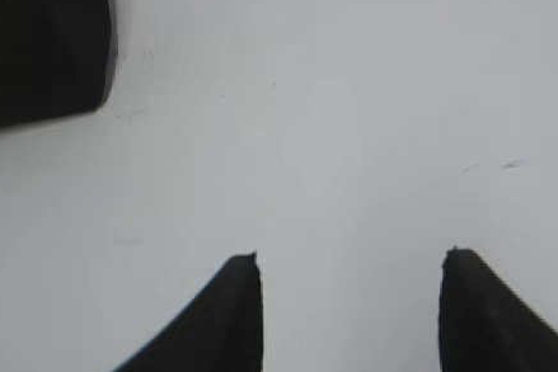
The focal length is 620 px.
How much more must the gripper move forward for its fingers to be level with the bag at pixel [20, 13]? 0.255 m
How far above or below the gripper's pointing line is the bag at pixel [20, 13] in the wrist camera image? Up 0.011 m
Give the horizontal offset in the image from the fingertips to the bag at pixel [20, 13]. Left 0.177 m
